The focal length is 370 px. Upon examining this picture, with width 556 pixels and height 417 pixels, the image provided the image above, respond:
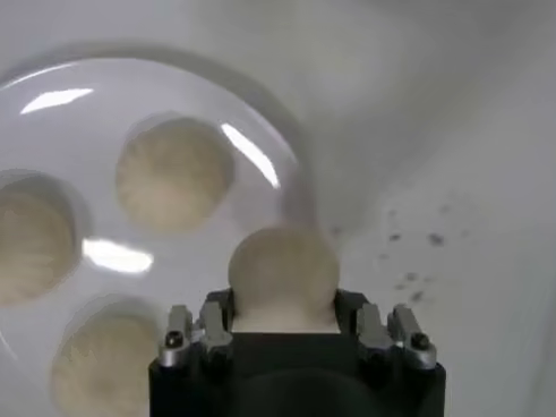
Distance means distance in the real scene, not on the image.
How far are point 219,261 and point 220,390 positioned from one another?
0.611ft

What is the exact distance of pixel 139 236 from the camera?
11.77 inches

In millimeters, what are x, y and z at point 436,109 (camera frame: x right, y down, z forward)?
(145, -91, 344)

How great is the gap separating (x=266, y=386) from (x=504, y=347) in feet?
1.12

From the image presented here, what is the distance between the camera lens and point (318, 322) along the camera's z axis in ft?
0.72

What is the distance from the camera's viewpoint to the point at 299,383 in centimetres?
13.0

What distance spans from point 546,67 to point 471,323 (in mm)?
256

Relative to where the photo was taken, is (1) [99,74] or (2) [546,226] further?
(2) [546,226]

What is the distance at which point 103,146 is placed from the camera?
0.29m

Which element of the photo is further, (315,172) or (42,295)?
(315,172)

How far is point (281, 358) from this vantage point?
0.15 m

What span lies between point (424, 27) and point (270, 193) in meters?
0.21

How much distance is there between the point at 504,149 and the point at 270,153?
23.2 centimetres

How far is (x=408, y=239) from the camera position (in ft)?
1.14

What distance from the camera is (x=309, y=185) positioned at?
0.33 m

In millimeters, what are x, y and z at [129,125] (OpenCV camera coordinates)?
(-116, -65, 285)

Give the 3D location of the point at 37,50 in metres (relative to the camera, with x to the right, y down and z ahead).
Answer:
(-0.188, -0.123, 0.282)

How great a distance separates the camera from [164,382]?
135 mm

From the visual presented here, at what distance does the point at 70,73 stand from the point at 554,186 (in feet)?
1.45

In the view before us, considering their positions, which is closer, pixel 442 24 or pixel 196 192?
pixel 196 192

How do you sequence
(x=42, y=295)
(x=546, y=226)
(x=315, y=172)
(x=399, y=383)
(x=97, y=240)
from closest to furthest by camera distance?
(x=399, y=383) < (x=42, y=295) < (x=97, y=240) < (x=315, y=172) < (x=546, y=226)

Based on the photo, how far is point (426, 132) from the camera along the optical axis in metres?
0.34

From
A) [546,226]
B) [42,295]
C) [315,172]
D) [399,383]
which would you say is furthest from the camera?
[546,226]
